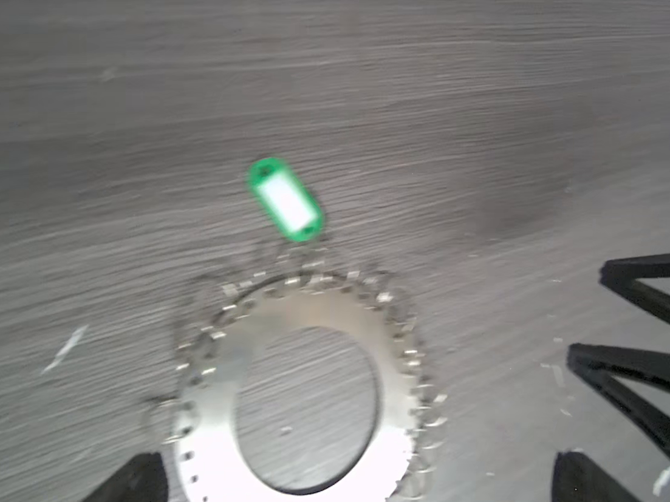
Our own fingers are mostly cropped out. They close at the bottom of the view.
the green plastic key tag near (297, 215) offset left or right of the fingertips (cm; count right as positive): -2.8
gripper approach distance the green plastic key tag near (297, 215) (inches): 5.8
